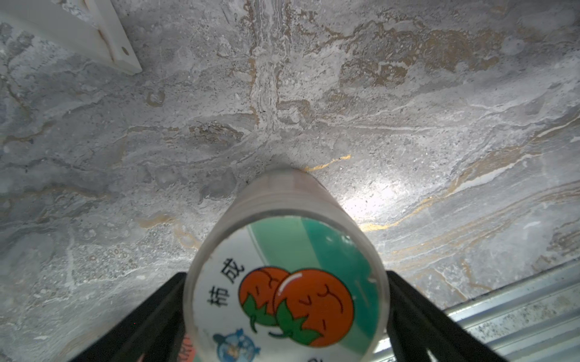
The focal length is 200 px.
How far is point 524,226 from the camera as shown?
167 mm

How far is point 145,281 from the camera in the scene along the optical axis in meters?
0.173

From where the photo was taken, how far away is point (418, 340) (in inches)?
3.01

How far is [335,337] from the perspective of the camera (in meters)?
0.081

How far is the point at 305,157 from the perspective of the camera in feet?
0.523

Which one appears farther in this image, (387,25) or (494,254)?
(494,254)

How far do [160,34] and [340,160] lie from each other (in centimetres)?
15.9

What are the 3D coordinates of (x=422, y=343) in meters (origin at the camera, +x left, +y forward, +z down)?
(-0.050, 0.074, 0.060)

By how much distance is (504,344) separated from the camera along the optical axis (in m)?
0.179

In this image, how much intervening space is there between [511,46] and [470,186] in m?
0.100

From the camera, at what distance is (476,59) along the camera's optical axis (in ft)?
0.492

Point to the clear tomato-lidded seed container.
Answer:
[289, 297]

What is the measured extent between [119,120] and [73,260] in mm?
119

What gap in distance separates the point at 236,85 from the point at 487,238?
235 millimetres

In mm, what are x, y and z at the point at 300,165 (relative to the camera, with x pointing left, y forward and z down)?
(-12, 160, -3)

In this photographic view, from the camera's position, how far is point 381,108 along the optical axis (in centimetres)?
15.4
